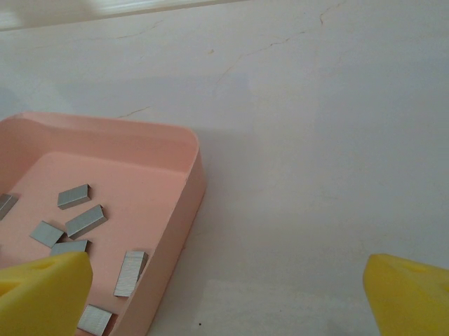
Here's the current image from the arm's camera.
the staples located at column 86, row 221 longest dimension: 2.7 cm
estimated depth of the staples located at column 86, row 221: 18.9 cm
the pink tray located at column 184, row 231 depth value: 16.9 cm
